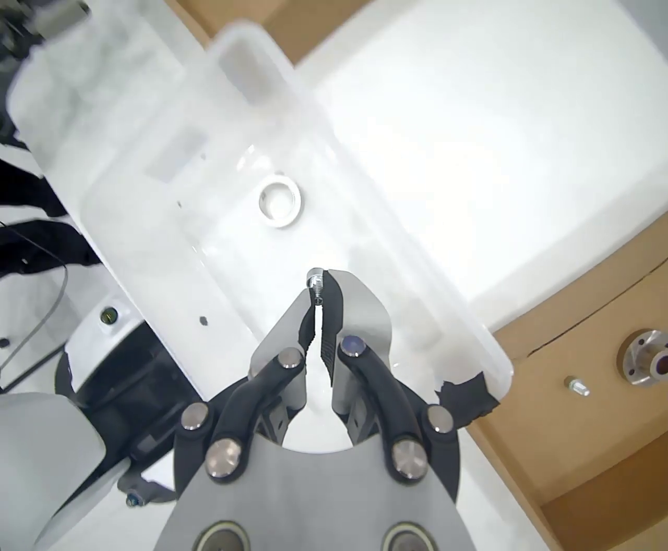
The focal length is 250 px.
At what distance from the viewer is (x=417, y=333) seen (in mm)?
256

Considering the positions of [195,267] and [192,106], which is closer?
[192,106]

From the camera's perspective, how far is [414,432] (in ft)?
0.207

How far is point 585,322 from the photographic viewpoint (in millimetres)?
221

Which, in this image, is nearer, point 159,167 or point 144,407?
point 159,167

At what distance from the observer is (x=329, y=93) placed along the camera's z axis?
0.810ft

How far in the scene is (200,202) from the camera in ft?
0.934

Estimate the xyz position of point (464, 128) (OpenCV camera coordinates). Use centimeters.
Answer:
(13.3, -14.3, 22.9)

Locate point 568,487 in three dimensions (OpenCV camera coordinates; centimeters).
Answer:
(25.9, 22.0, 24.0)

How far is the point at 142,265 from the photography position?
0.222 m

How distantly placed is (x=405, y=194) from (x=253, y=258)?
173mm

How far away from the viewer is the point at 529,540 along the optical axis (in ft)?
0.837

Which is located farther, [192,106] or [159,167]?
[159,167]

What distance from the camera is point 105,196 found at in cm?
20.7

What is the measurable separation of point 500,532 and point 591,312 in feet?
0.897

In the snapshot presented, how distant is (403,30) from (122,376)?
915mm

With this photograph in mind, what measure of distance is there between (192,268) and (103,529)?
143.6 centimetres

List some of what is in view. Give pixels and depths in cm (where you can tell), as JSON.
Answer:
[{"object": "white ring", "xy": [280, 201]}, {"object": "flange", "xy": [646, 359]}, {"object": "clear plastic tray", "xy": [172, 172]}, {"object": "small silver bolt", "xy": [314, 278], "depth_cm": 12.6}]
